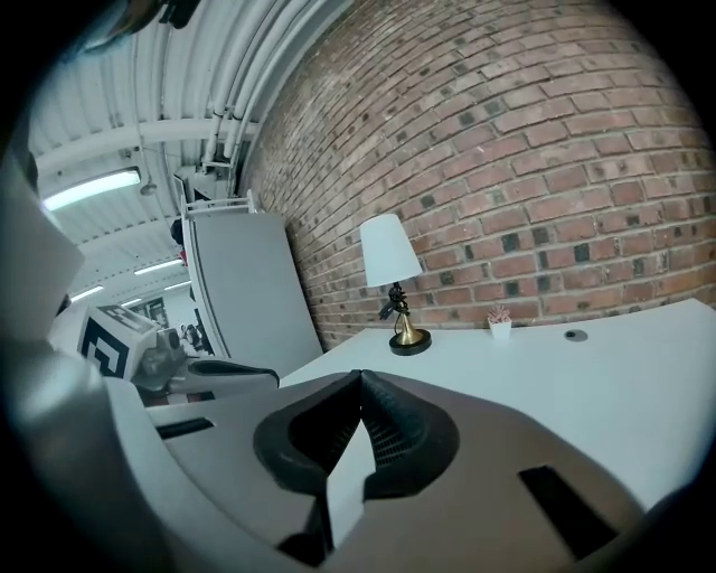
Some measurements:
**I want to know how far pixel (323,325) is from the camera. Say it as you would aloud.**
One thousand forty-eight millimetres.

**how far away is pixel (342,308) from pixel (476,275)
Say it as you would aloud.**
Six hundred twenty-four millimetres.

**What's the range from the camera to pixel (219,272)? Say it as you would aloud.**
Six hundred sixty-eight millimetres.

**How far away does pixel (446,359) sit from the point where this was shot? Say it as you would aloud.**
Three hundred seventy-three millimetres.

